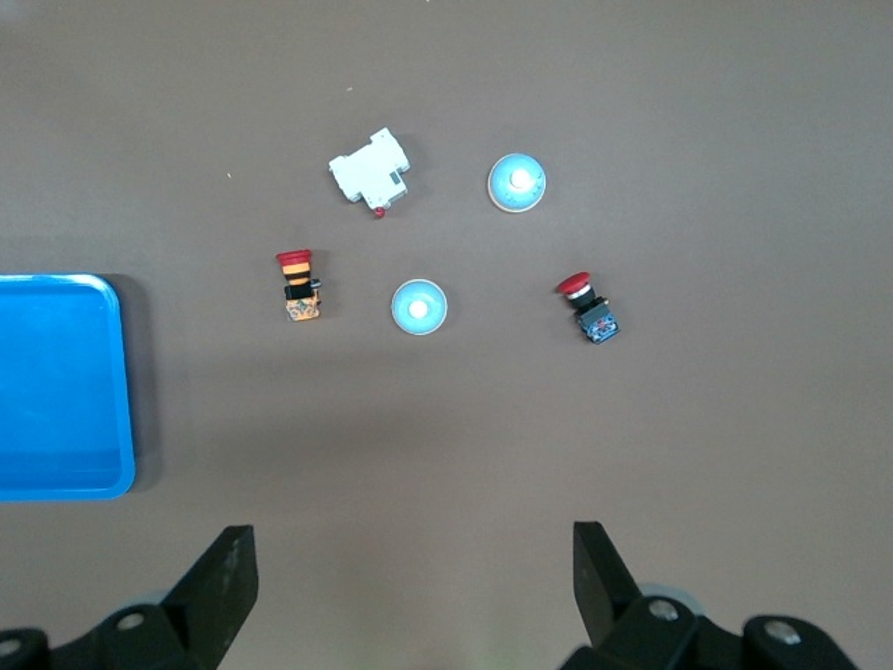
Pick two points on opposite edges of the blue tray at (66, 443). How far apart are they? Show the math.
Physical size: about 26.2 cm
Opposite edges: (67, 275), (67, 499)
Apparent size = 499 - 275 = 224 px
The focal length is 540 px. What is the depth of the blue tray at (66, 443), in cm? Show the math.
Distance from the camera = focal length * physical size / apparent size = 540 * 26.2 / 224 = 63.2 cm
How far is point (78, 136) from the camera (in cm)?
60.4
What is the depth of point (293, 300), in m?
0.602
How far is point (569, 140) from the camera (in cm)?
60.7
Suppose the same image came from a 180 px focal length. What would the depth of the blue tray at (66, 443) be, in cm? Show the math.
Distance from the camera = focal length * physical size / apparent size = 180 * 26.2 / 224 = 21.1 cm
